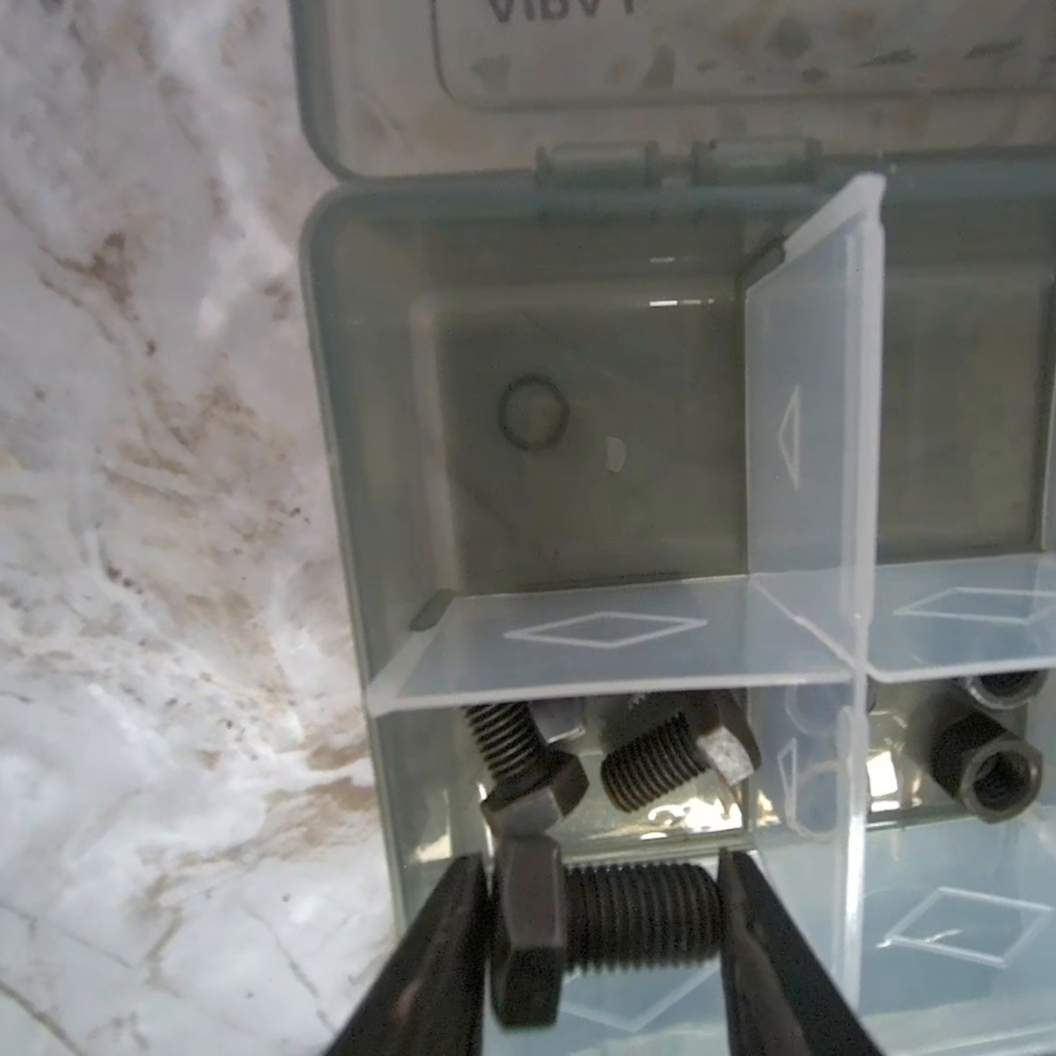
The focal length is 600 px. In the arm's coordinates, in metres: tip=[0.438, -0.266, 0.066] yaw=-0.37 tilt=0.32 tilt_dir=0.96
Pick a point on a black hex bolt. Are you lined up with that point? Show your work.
Black hex bolt: at (623, 923)
Spot straight below the gripper: (602, 898)
Error right in the picture ≈ 0.002 m
Error up in the picture ≈ 0.002 m
Picture right, in the arm's axes = (cos(yaw), sin(yaw)) = (cos(-0.37), sin(-0.37)) = (0.932, -0.362)
Picture up, in the arm's axes = (-sin(yaw), cos(yaw)) = (0.362, 0.932)
Move = error right × picture right + error up × picture up = 0.002 × (0.932, -0.362) + 0.002 × (0.362, 0.932) = (0.003, 0.001) m
New position = tip + move = (0.438, -0.266) + (0.003, 0.001) = (0.441, -0.265) m
Distance to move = √(0.003² + 0.001²) = 0.003 m
Lined up (within 0.02 m)? 0.003 < 0.02, so yes
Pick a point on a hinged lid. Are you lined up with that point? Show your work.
Hinged lid: at (869, 74)
Spot straight below the gripper: (602, 898)
Error right in the picture ≈ 0.062 m
Error up in the picture ≈ 0.139 m
Picture right, in the arm's axes = (cos(yaw), sin(yaw)) = (cos(-0.37), sin(-0.37)) = (0.932, -0.362)
Picture up, in the arm's axes = (-sin(yaw), cos(yaw)) = (0.362, 0.932)
Move = error right × picture right + error up × picture up = 0.062 × (0.932, -0.362) + 0.139 × (0.362, 0.932) = (0.108, 0.107) m
New position = tip + move = (0.438, -0.266) + (0.108, 0.107) = (0.546, -0.159) m
Distance to move = √(0.108² + 0.107²) = 0.152 m
Lined up (within 0.02 m)? 0.152 ≥ 0.02, so no
